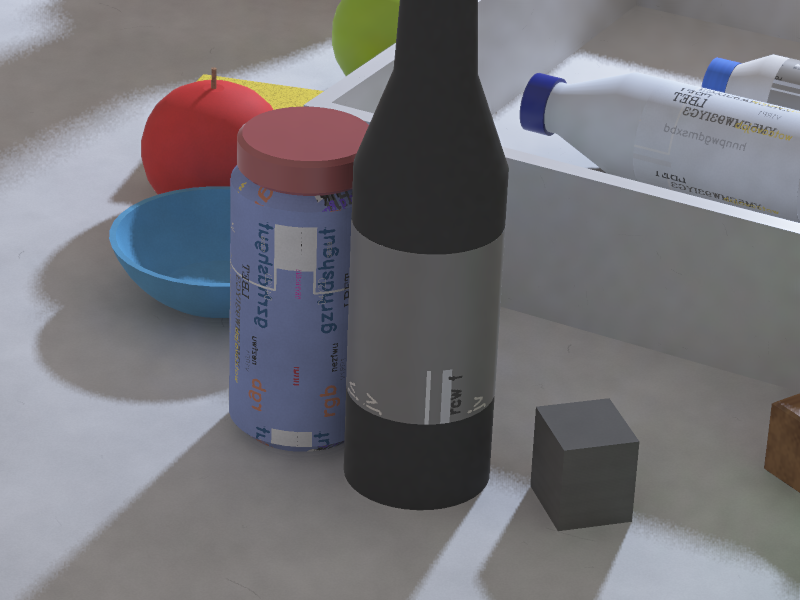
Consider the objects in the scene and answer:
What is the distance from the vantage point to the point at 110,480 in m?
1.059

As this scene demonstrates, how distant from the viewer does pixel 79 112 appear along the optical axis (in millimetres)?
1375

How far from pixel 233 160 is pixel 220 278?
2.41 inches

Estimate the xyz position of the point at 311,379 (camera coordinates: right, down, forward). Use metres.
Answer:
(-0.036, 0.032, 1.061)

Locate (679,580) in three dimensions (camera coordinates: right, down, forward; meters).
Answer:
(0.108, 0.108, 1.011)

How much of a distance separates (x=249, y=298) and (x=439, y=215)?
0.106 m

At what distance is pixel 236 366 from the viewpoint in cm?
107.6

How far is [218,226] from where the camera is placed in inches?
48.40

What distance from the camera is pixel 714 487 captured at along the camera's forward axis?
3.514 ft

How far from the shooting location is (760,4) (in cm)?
149.1

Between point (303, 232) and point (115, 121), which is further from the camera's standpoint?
point (115, 121)

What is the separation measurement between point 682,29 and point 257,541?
1.903 feet

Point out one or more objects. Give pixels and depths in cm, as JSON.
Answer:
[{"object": "block", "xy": [584, 464], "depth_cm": 102.6}]

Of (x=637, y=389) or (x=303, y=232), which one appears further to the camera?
(x=637, y=389)

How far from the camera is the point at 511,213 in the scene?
46.40 inches

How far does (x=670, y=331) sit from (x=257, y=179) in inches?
9.03

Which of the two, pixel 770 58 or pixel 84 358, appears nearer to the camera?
pixel 84 358

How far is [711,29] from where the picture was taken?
4.927 ft
